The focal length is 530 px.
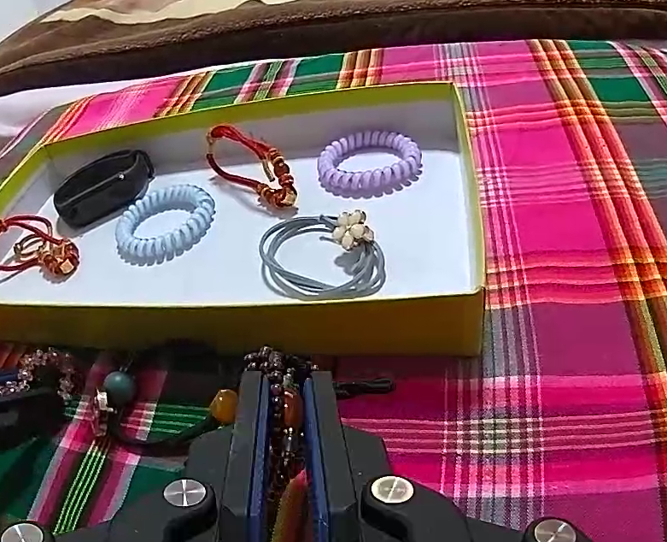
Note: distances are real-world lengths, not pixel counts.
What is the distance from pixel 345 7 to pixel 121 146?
32.2cm

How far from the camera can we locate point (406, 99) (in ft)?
0.886

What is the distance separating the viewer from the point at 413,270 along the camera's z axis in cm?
21.6

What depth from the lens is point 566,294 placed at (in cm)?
19.1

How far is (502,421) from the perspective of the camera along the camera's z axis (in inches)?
6.35

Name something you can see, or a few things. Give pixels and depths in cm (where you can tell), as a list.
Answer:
- yellow-green tray [217,321]: 18.1 cm
- dark beaded bracelet [284,411]
- plaid cloth [626,368]: 16.3 cm

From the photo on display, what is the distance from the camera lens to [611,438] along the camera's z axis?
0.482 ft

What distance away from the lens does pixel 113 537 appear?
65 mm

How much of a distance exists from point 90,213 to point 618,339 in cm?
27.7

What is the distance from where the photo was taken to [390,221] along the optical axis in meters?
0.240

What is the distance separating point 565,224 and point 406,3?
373 millimetres

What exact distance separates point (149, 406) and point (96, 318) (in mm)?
41

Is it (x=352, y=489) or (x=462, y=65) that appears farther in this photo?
(x=462, y=65)

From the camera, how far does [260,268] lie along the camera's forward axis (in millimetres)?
233

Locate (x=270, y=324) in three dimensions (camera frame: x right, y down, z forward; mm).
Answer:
(-21, 18, 179)

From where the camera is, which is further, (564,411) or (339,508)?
(564,411)

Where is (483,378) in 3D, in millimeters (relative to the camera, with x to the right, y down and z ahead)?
(52, 37, 174)

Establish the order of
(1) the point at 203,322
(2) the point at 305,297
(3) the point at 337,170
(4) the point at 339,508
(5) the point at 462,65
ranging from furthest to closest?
(5) the point at 462,65 → (3) the point at 337,170 → (2) the point at 305,297 → (1) the point at 203,322 → (4) the point at 339,508
